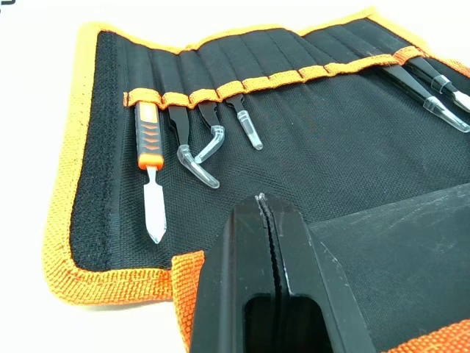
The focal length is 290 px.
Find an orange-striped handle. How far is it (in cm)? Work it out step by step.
Pixel: (147, 121)
Edge pixels: (136, 136), (161, 134)
Size in pixels = √((161 − 136)² + (136 − 134)²) = 25 px
Physical size ≈ 1.0 cm
Depth = focal length × physical size ÷ size in pixels = 290 × 1.0 ÷ 25 = 11.6 cm
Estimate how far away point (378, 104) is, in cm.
14.2
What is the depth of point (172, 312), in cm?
8.2
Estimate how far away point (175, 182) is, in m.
0.115
